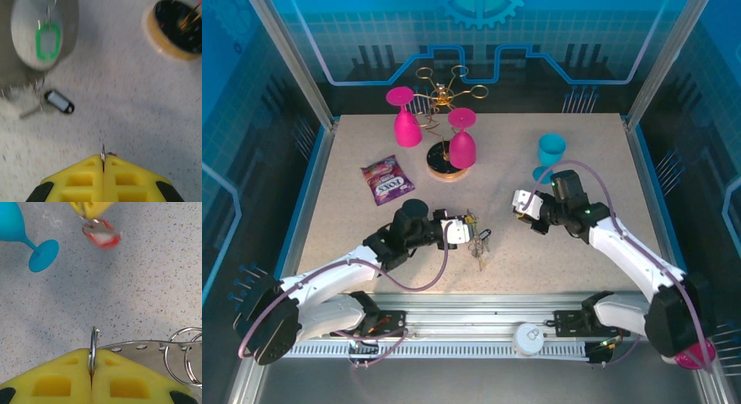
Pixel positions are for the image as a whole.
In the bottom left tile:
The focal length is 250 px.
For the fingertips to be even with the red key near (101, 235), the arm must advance 13 centimeters.
